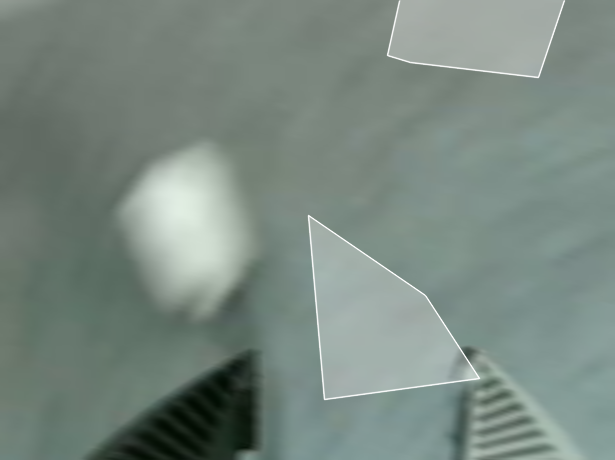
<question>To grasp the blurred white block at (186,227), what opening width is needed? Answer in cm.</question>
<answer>5.2 centimeters</answer>
